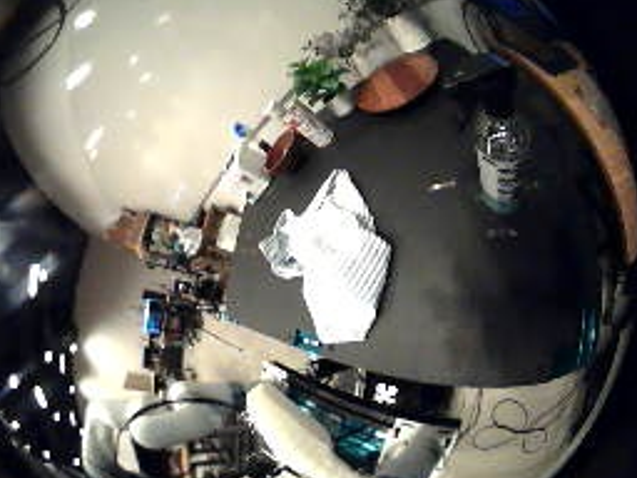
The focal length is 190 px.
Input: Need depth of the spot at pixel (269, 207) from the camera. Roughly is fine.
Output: About 76 cm from the camera.
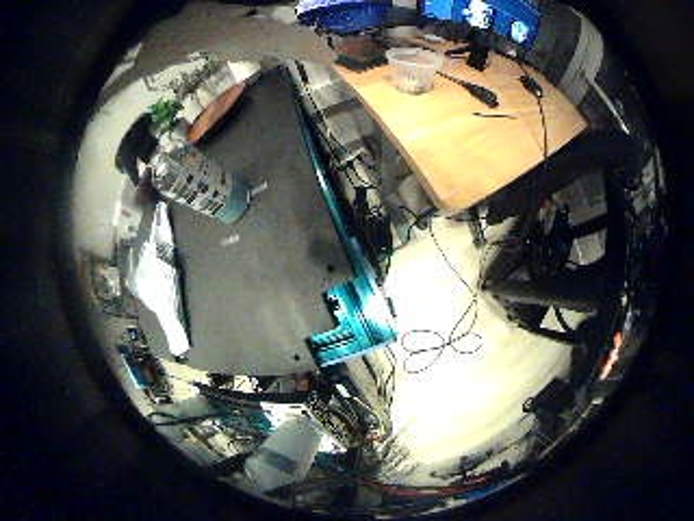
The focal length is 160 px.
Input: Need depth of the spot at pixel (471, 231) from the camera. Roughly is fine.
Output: About 98 cm from the camera.
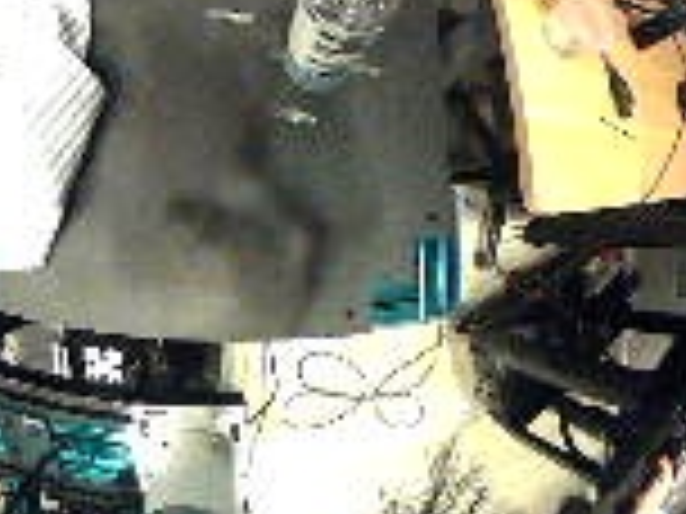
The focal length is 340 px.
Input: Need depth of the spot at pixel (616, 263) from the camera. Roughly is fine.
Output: About 128 cm from the camera.
